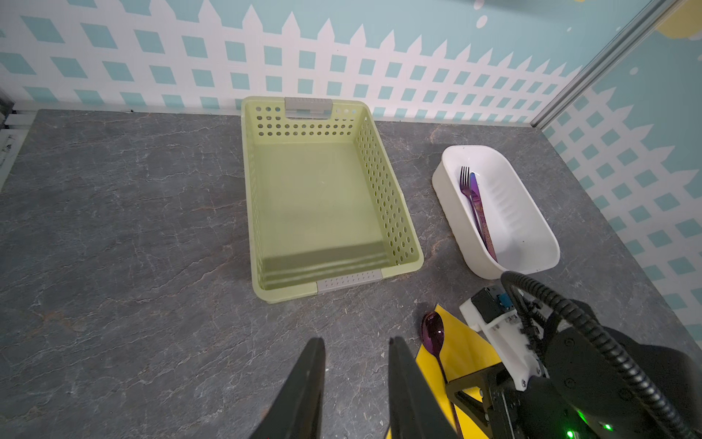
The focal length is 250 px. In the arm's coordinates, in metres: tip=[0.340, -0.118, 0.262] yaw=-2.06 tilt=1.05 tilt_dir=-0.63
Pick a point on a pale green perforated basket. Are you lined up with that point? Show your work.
Pale green perforated basket: at (392, 213)
Going straight down, the gripper lands at: (303, 372)
Gap right in the picture ≈ 0.111 m
Gap up in the picture ≈ 0.196 m
Picture right, in the arm's axes = (cos(yaw), sin(yaw)) = (cos(-2.06), sin(-2.06)) = (-0.470, -0.883)
Picture up, in the arm's axes = (-sin(yaw), cos(yaw)) = (0.883, -0.470)
Move = gap right × picture right + gap up × picture up = 0.111 × (-0.470, -0.883) + 0.196 × (0.883, -0.470) = (0.121, -0.190) m
New position = tip + move = (0.340, -0.118) + (0.121, -0.190) = (0.461, -0.308) m
Length of the move = √(0.121² + (-0.190)²) = 0.225 m
Lined up (within 0.02 m)? 0.225 ≥ 0.02, so no
